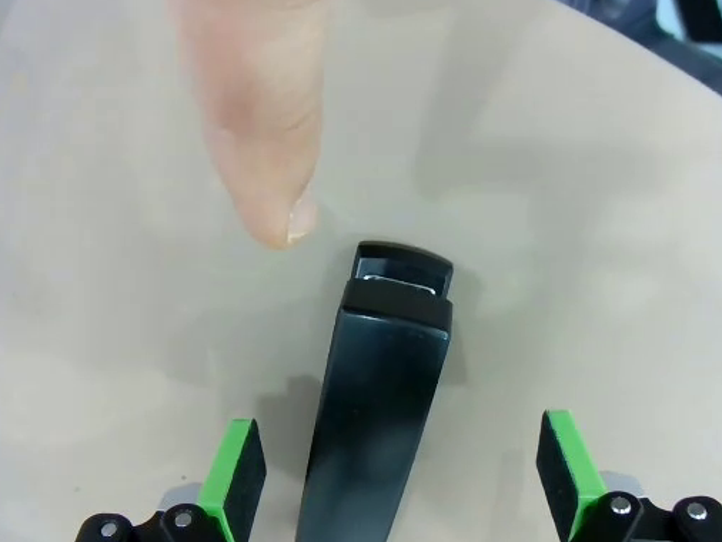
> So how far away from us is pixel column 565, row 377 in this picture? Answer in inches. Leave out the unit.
6.8
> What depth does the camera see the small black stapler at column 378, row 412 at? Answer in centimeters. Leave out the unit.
12.4
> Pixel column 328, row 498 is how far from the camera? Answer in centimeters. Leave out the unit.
13.6
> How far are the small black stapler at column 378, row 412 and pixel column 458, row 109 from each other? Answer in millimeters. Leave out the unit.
101
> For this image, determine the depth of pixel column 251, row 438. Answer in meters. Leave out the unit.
0.143
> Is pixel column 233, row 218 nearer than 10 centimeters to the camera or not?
Nope.
